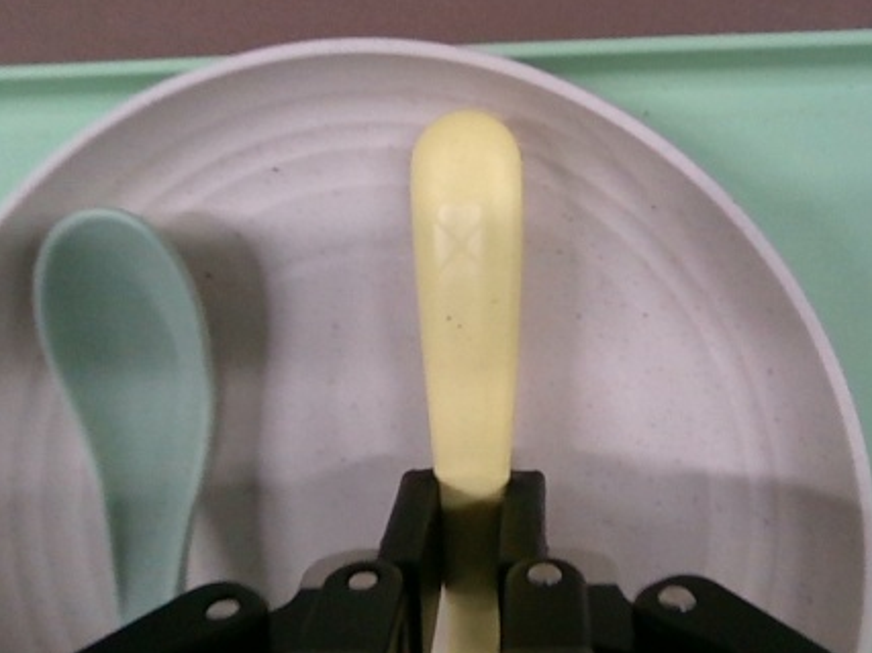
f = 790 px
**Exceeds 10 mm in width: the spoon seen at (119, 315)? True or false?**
true

